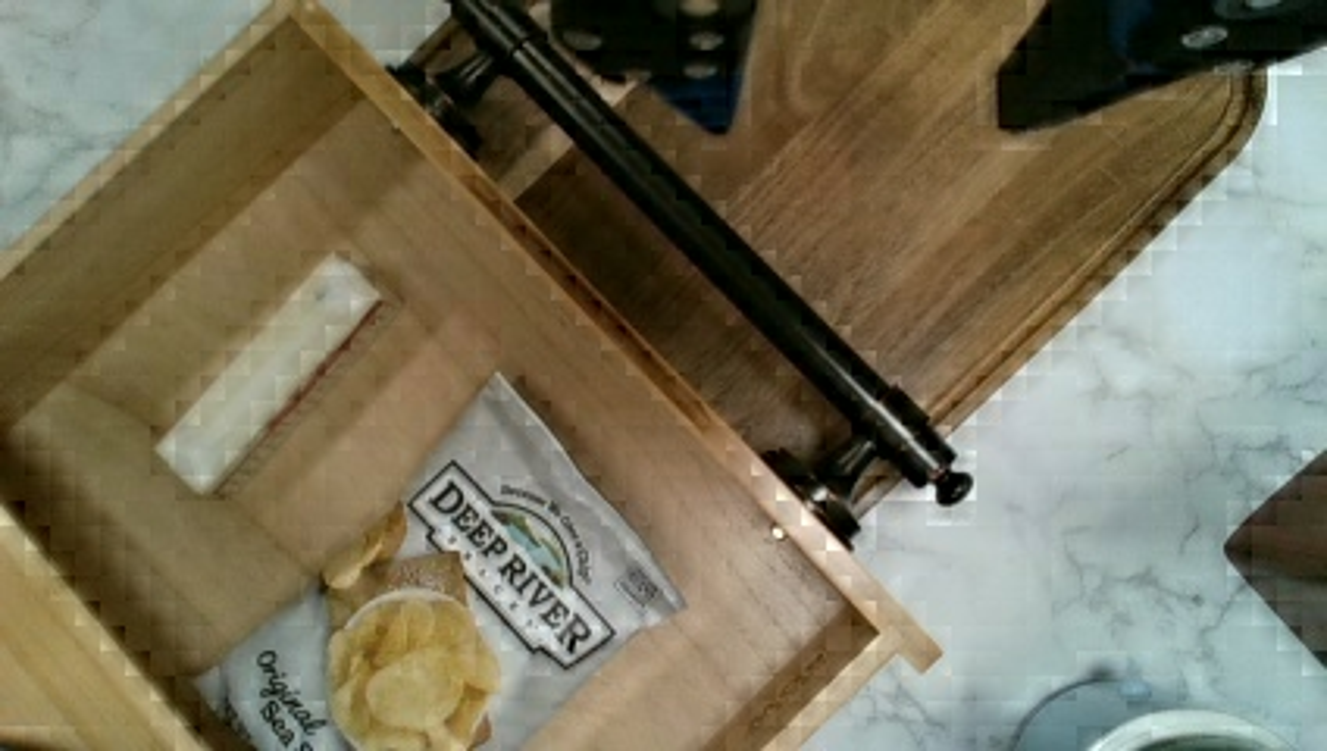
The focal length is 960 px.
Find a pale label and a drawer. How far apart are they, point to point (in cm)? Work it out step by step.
Pale label: pixel (267, 377), depth ≈ 41.3 cm
Drawer: pixel (173, 173), depth ≈ 40.5 cm
Difference across the image ≈ 9.2 cm
Depth difference = 41.3 - 40.5 = 0.8 cm
Distance = sqrt(difference across the image^2 + depth difference^2) = sqrt(9.2^2 + 0.8^2) = 9.2 cm
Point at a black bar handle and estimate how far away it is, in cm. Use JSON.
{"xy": [712, 261], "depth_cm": 38.8}
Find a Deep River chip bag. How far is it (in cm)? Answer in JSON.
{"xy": [471, 602], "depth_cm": 39.7}
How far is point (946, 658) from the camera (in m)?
0.448
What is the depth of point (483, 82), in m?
0.424
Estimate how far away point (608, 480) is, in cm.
43.4
